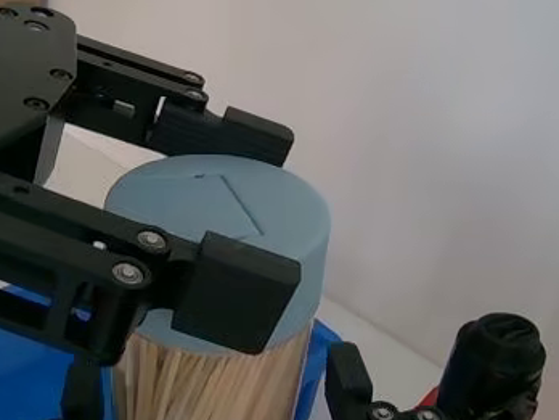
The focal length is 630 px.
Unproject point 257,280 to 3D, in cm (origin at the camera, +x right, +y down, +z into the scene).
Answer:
(-0.3, 1.0, 9.3)

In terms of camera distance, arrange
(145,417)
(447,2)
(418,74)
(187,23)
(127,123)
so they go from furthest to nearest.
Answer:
(187,23)
(418,74)
(447,2)
(127,123)
(145,417)

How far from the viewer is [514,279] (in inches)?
18.69

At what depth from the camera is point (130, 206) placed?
0.119m

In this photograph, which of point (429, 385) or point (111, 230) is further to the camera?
point (429, 385)

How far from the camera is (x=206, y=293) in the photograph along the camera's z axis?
94mm

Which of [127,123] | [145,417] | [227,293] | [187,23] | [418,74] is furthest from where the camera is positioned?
[187,23]

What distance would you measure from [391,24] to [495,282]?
8.00 inches

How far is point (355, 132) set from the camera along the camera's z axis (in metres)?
0.524

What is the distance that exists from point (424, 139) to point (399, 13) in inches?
3.72

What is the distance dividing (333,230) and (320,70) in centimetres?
14.0

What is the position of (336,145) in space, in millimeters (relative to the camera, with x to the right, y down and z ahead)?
(47, -54, 539)

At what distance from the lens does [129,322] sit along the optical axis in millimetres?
102

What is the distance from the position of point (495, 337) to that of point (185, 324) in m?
0.240

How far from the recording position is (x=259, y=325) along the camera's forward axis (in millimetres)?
96

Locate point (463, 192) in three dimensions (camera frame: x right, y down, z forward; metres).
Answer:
(0.132, -0.014, 0.480)

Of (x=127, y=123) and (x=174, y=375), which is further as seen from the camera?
(x=127, y=123)

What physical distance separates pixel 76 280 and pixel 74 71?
6.6 cm

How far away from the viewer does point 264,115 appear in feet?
1.902

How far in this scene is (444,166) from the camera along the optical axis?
483 millimetres

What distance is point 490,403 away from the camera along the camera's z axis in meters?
0.304

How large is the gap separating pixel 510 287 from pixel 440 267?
0.052 m

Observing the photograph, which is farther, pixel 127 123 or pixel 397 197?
pixel 397 197
